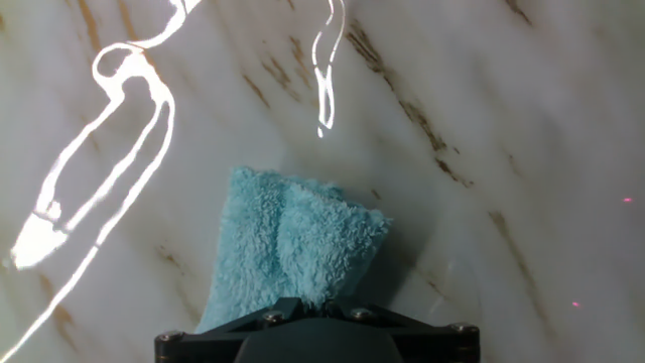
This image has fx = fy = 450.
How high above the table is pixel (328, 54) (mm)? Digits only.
0
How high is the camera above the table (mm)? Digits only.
287
